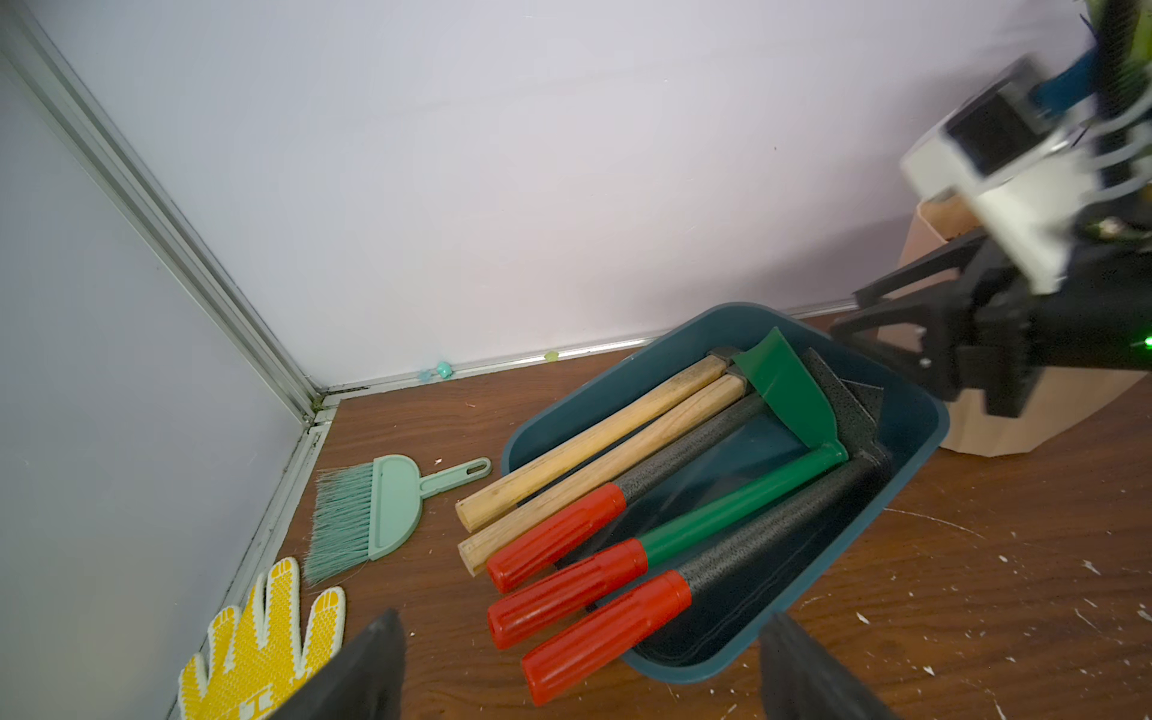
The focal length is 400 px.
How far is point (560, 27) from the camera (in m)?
0.364
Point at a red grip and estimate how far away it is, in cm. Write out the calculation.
Position in the image: (642, 611)
Endpoints: (528, 683), (686, 582)
Apparent size = √((686 - 528)² + (683 - 582)²) = 188 px
Real size ≈ 10.8 cm
Distance = focal length · real size / apparent size = 400 · 10.8 / 188 = 23.0 cm
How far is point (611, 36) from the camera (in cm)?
37.2
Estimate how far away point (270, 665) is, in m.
0.335
